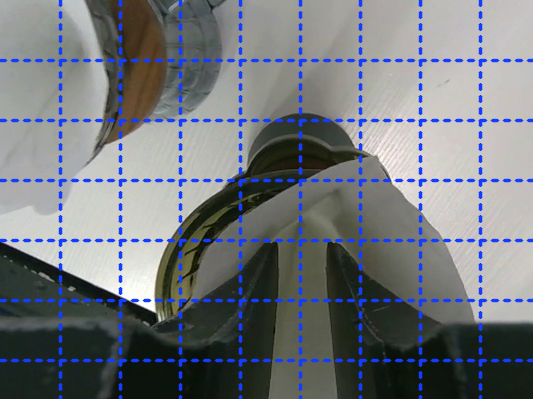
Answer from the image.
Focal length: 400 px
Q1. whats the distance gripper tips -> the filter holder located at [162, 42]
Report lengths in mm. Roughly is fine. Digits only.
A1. 140

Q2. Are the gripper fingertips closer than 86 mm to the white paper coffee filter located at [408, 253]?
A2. Yes.

